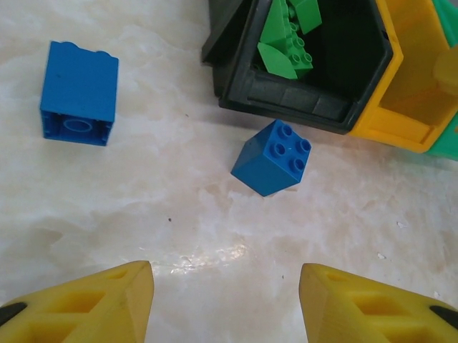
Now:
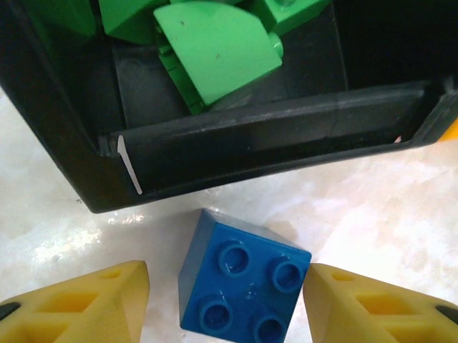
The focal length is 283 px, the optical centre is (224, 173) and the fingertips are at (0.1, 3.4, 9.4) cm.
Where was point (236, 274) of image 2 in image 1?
[288, 134]
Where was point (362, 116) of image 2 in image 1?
[326, 104]
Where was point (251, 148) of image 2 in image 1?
[283, 102]
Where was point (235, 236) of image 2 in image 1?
[285, 124]
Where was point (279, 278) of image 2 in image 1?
[302, 144]
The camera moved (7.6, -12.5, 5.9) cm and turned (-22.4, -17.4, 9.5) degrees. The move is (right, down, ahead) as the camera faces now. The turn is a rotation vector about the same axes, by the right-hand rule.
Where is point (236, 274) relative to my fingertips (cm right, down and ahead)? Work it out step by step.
In image 1: (288, 134)
Lens distortion: small
With the camera's turn undone = (288, 134) rotated by (22.4, 17.4, -9.5) degrees = (389, -31)
Disparity in y = -31 - 274 = -305 px
Pixels from centre = -31 - 173 = -204 px
Depth = (focal length * move down - pixels from centre * move ahead) / disparity = (283 * (-12.5) - (-204) * 5.9) / (-305) = (-3537.5 - (-1203.6)) / (-305) = -2333.9 / (-305) = 7.7 cm
Right of the camera = (x - centre x) * depth / focal length = (236 - 224) * 7.7 / 283 = 0.3 cm
Down from the camera = (y - centre y) * depth / focal length = (274 - 173) * 7.7 / 283 = 2.7 cm
From the fingertips = (right, down, depth) - fingertips = (0.3, 2.7, 7.7) - (0.1, 3.4, 9.4) = (0.2, -0.7, -1.7) cm
Is that point where the fingertips would close? maybe
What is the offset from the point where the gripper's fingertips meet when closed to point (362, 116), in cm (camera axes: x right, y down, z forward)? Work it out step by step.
In image 1: (326, 104)
Lens distortion: small
With the camera's turn undone = (326, 104) rotated by (22.4, 17.4, -9.5) degrees = (451, -101)
Disparity in y = -101 - 116 = -217 px
Pixels from centre = -101 - 173 = -274 px
Depth = (focal length * move down - pixels from centre * move ahead) / disparity = (283 * (-12.5) - (-274) * 5.9) / (-217) = (-3537.5 - (-1616.6)) / (-217) = -1920.9 / (-217) = 8.9 cm
Right of the camera = (x - centre x) * depth / focal length = (362 - 224) * 8.9 / 283 = 4.3 cm
Down from the camera = (y - centre y) * depth / focal length = (116 - 173) * 8.9 / 283 = -1.8 cm
From the fingertips = (right, down, depth) - fingertips = (4.3, -1.8, 8.9) - (0.1, 3.4, 9.4) = (4.2, -5.2, -0.5) cm
Is that point where the fingertips would close? no
